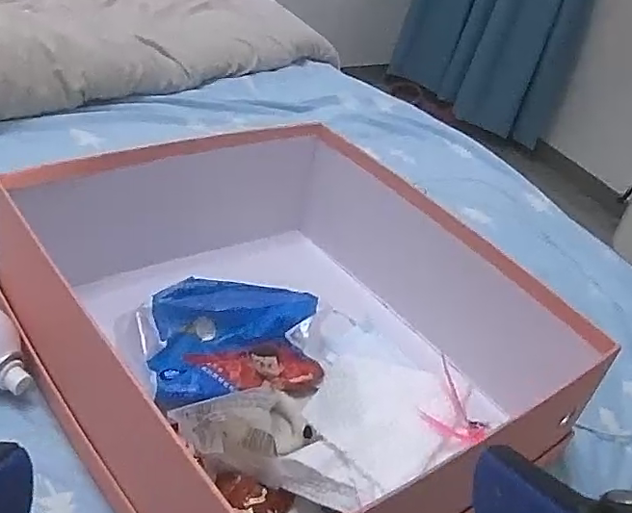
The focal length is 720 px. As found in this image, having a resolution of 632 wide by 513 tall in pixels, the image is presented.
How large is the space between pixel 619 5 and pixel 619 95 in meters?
0.304

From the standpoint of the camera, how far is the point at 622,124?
225.6 cm

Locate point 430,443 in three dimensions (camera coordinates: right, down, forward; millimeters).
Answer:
(70, 112, 426)

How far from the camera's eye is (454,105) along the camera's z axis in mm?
2475

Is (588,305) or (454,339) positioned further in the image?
(588,305)

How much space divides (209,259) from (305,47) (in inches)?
23.27

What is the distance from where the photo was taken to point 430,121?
101.6cm

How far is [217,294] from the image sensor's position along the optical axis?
52.2 centimetres

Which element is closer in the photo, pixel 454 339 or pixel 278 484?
pixel 278 484

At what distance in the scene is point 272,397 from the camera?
1.481 ft

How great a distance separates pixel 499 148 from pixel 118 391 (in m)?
2.276

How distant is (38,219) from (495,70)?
6.968 feet

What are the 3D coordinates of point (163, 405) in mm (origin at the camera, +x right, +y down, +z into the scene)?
(-102, 100, 471)

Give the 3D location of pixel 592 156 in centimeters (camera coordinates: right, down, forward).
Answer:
(96.0, -35.1, 237.3)

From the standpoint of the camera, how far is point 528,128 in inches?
95.44

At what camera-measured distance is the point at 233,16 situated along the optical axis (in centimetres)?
108.2

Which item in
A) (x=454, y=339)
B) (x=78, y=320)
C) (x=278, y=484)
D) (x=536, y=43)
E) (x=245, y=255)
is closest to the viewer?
(x=78, y=320)

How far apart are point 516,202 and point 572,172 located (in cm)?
166.5

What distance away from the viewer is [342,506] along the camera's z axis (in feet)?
1.338

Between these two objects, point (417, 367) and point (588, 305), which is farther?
point (588, 305)

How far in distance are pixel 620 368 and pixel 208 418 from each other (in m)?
0.422

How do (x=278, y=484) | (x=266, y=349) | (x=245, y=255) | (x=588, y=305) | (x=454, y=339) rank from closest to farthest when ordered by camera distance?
(x=278, y=484) < (x=266, y=349) < (x=454, y=339) < (x=245, y=255) < (x=588, y=305)

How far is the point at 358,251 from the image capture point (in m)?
0.646
